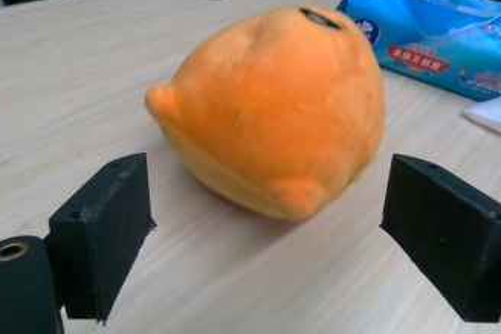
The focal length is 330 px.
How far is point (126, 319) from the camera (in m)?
0.17
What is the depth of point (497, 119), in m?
0.30
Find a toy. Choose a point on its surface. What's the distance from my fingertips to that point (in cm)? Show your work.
Where the fingertips would meet: pixel (266, 173), depth ≈ 11.4 cm
Toy: pixel (274, 105), depth ≈ 15.8 cm
Ahead = object depth - fingertip depth = 15.8 - 11.4 = 4.4 cm
Right of the fingertips ≈ 0.7 cm
Down from the fingertips ≈ -2.9 cm
Total distance = sqrt(ahead^2 + right^2 + down^2) = sqrt(4.4^2 + 0.7^2 + (-2.9)^2) = 5.3 cm
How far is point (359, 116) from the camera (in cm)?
17.4
